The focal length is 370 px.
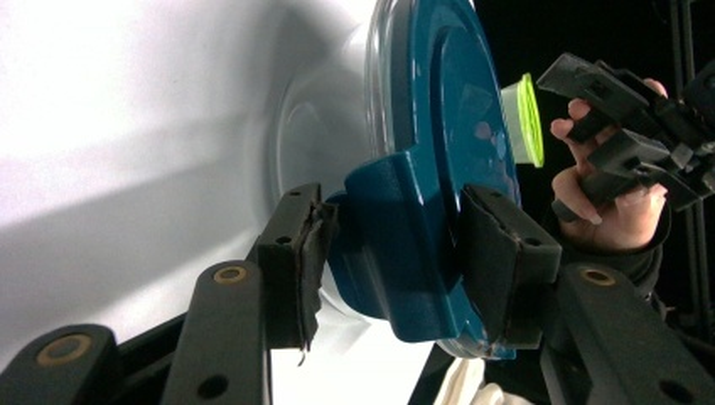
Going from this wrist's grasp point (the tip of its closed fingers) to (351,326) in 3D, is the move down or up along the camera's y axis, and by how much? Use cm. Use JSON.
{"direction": "down", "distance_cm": 5.0}

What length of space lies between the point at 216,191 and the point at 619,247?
33.5 centimetres

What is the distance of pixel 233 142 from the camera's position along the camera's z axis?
0.126m

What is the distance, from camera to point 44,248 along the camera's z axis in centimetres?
7.8

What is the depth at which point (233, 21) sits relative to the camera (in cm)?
13.2

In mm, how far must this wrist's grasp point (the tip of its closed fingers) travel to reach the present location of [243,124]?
64

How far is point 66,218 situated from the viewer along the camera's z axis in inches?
3.24

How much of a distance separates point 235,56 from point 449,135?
0.083m

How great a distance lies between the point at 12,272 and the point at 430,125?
0.097 metres

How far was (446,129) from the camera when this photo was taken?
97mm

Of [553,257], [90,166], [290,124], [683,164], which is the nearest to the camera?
[553,257]

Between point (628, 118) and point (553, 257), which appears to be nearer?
point (553, 257)

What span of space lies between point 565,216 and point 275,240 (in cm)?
31.6

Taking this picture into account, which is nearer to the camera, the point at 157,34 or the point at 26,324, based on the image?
the point at 26,324

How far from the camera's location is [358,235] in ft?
0.303

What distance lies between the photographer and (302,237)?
76 mm

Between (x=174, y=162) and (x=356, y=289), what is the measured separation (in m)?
0.064

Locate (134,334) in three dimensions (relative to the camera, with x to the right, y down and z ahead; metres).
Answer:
(-0.056, 0.033, 0.091)

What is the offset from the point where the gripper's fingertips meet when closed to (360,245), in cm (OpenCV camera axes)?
(-0.9, 0.3, -2.1)

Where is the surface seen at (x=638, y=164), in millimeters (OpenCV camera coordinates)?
(175, -24, 226)

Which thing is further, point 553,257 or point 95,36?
point 95,36

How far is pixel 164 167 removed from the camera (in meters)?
0.103

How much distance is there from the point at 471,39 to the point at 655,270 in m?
0.291

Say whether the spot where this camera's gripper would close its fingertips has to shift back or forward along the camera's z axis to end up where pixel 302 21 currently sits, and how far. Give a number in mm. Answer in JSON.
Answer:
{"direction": "forward", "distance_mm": 54}

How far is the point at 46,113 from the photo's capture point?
0.267 ft

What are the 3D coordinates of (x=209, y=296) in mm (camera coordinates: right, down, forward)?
(-24, 15, 60)

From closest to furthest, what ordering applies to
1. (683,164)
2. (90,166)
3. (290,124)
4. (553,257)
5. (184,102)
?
(553,257) → (90,166) → (184,102) → (290,124) → (683,164)
